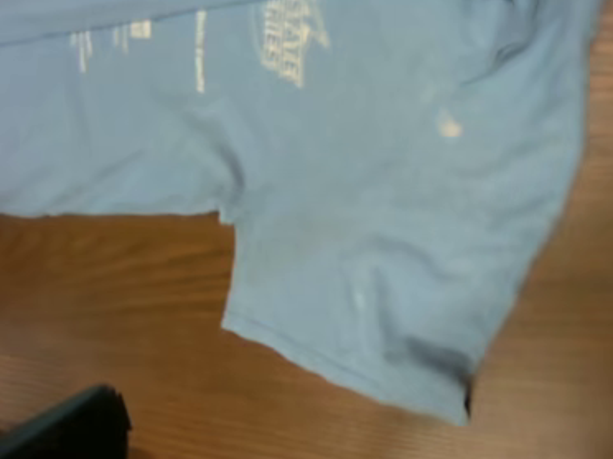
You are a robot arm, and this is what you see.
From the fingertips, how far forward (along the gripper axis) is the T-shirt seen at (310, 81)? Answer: Counting only the direction the gripper points, the T-shirt seen at (310, 81) is ahead of the jaw tips by 32.5 centimetres.
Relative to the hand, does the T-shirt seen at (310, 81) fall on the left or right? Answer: The side of the gripper that the T-shirt seen at (310, 81) is on is the left.
